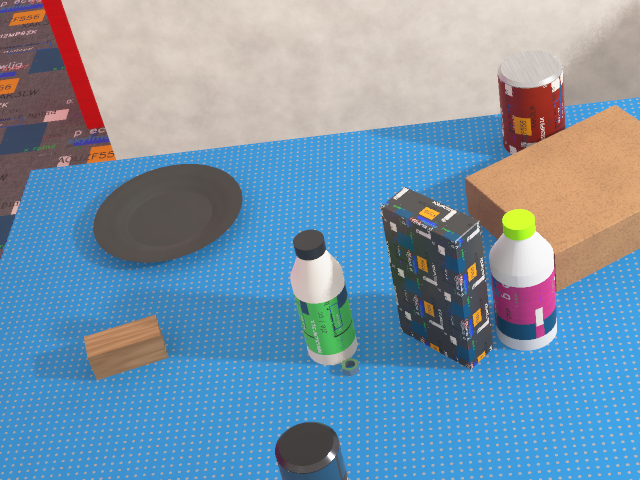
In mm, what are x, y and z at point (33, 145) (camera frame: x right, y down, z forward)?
(-681, -225, 2825)

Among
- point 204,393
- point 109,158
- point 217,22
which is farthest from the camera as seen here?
point 109,158

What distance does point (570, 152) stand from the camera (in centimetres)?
131.9

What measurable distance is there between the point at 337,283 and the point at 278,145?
40.5 cm

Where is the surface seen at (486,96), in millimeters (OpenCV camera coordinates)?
(265, -228, 1891)

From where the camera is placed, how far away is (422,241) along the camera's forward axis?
1.102 m

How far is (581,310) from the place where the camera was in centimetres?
120.9

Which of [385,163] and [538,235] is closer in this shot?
[538,235]

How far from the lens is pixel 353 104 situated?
6.258 ft

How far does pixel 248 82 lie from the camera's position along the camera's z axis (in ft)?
6.185

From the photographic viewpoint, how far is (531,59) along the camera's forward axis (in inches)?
53.90

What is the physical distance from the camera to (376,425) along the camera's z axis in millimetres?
1139

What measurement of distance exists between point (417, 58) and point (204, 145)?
0.384 metres

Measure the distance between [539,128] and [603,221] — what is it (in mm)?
187

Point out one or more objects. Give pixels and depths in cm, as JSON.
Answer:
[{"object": "bottle", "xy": [523, 284], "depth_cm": 112.1}, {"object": "nut", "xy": [350, 370], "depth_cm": 118.7}]

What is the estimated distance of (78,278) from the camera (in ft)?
4.526

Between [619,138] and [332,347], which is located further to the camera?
[619,138]

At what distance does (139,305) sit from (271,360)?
0.616ft
